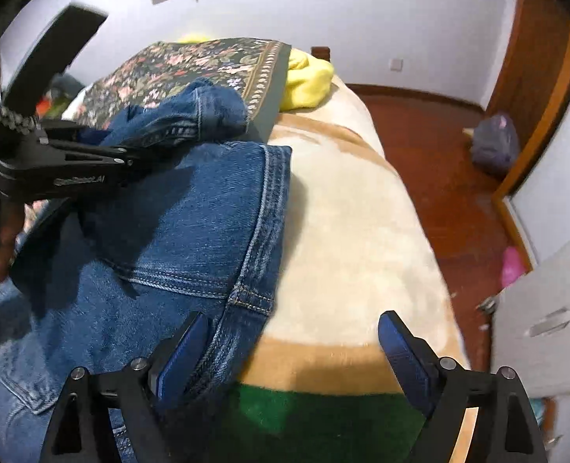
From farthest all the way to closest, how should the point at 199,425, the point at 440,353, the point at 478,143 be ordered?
the point at 478,143 > the point at 440,353 > the point at 199,425

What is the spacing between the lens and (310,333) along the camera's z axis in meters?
0.124

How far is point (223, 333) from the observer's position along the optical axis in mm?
114

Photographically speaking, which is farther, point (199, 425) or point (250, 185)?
point (250, 185)

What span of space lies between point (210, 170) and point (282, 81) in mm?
279

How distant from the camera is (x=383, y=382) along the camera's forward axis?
0.102m

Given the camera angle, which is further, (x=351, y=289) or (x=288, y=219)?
(x=288, y=219)

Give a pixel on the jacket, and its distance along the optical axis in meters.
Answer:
(181, 233), 0.129 meters

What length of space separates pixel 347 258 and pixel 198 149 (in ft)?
0.438

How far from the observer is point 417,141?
1.121 meters

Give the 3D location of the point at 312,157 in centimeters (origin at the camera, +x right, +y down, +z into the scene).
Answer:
(2.4, -6.7, 20.8)

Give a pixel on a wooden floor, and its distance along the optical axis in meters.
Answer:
(439, 147), 1.084 meters

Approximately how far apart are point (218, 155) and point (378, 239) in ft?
0.425

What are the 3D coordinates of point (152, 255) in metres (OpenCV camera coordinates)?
(-0.078, 0.013, 0.126)

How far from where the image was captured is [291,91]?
1.123 ft

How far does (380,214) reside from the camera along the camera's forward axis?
18.7 cm

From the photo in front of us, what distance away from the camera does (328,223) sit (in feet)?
0.555

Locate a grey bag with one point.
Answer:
[493, 139]

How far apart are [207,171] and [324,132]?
6.90 inches

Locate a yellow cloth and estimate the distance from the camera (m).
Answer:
(310, 76), 0.355 m

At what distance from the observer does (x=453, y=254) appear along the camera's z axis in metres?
0.760
